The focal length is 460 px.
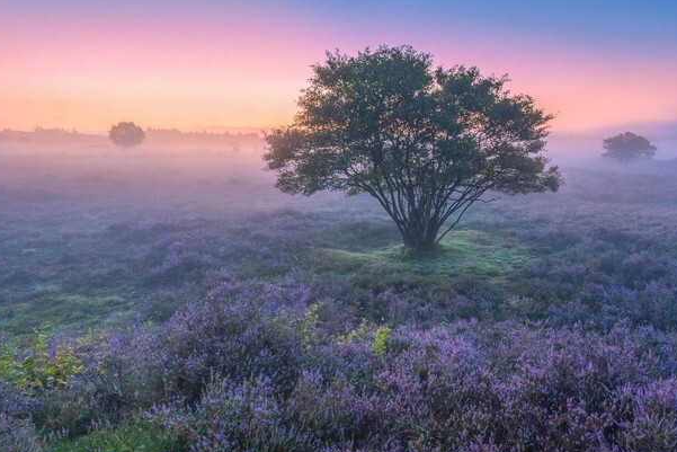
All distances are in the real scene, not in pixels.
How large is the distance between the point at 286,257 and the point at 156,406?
1627cm

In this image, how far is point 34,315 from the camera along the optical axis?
16869mm

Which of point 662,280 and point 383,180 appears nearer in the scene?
point 662,280

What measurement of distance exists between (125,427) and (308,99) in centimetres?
1650

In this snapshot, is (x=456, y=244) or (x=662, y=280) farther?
(x=456, y=244)

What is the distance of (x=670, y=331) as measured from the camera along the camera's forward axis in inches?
394

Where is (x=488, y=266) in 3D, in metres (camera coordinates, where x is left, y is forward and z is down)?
(-6.35, 18.03, 1.67)

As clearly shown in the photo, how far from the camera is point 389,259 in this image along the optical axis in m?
19.9

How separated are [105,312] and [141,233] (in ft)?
44.7

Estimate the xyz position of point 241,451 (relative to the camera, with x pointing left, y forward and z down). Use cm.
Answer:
(84, 433, 210)

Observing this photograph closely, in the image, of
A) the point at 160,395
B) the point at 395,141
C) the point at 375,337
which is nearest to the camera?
the point at 160,395

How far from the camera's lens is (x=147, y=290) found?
761 inches

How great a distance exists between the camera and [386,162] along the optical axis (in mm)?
20260

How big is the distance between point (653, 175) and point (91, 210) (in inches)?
2841

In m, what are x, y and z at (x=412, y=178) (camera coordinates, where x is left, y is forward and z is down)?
(-3.82, 21.98, -2.22)

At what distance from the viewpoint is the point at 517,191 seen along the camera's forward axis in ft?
69.3

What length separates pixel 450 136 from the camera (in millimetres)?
18687

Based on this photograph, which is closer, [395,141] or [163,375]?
[163,375]

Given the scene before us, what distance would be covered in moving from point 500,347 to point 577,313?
6.25 meters

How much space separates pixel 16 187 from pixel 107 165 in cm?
2854

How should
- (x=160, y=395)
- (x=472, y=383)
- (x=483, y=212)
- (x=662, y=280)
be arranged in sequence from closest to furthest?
(x=472, y=383)
(x=160, y=395)
(x=662, y=280)
(x=483, y=212)

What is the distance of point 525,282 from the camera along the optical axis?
50.0 ft

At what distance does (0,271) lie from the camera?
2345 centimetres
